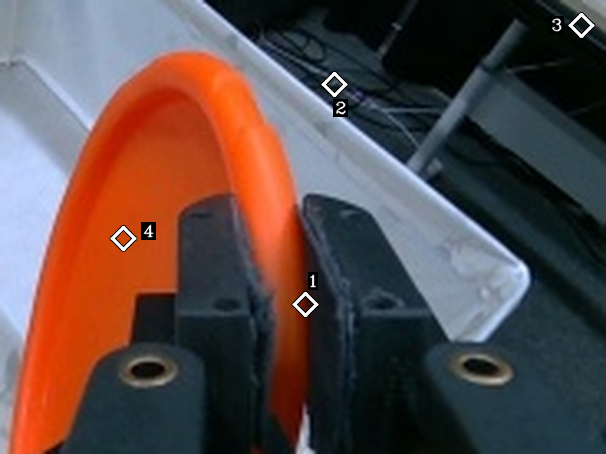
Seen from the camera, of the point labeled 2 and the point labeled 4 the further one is the point labeled 2.
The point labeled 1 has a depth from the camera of 9.5 cm.
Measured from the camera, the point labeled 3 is 104.8 cm away.
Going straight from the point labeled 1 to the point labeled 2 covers 203.0 cm.
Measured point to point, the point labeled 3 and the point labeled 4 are 99.0 cm apart.
